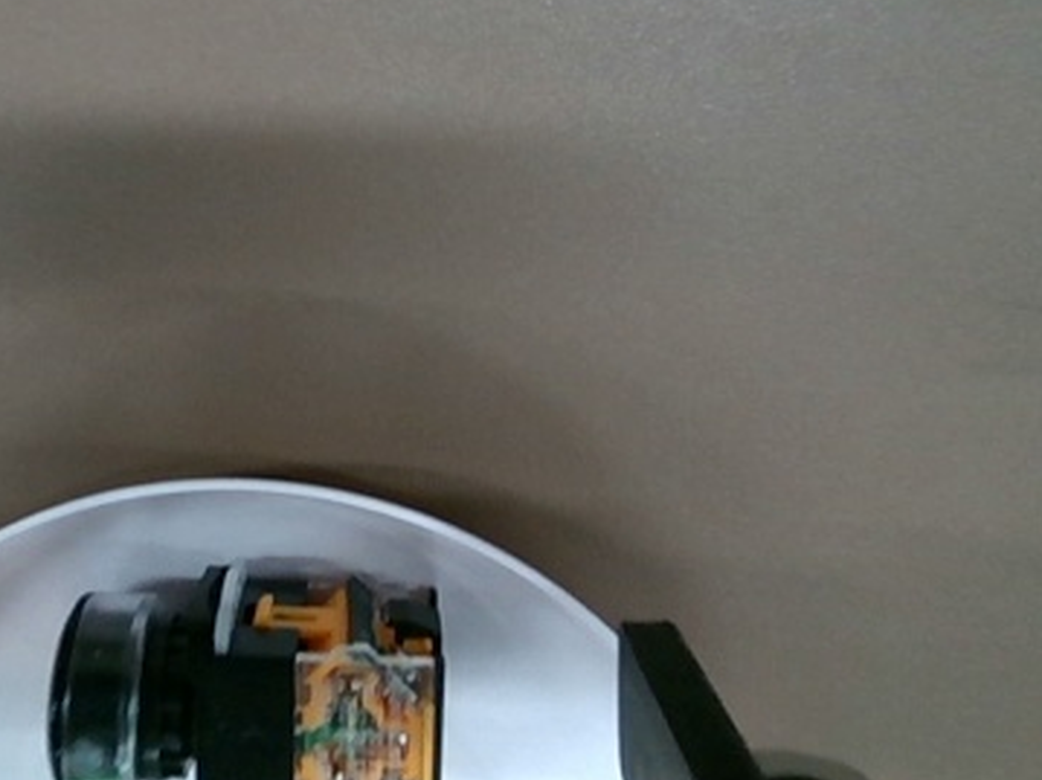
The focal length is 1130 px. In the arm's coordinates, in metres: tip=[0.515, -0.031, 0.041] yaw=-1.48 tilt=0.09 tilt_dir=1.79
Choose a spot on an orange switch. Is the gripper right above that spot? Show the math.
Orange switch: pixel (251, 703)
Going straight down, the gripper lands at: (319, 535)
Offset right in the image ≈ -0.009 m
Offset up in the image ≈ -0.021 m
Image right, in the arm's axes = (cos(yaw), sin(yaw)) = (cos(-1.48), sin(-1.48)) = (0.091, -0.996)
Image up, in the arm's axes = (-sin(yaw), cos(yaw)) = (0.996, 0.091)
Move = offset right · image right + offset up · image up = -0.009 · (0.091, -0.996) + (-0.021) · (0.996, 0.091) = (-0.022, 0.007) m
Target = tip + move = (0.515, -0.031) + (-0.022, 0.007) = (0.493, -0.024) m
Length of the move = √((-0.022)² + 0.007²) = 0.023 m
Lined up (within 0.02 m)? 0.023 ≥ 0.02, so no
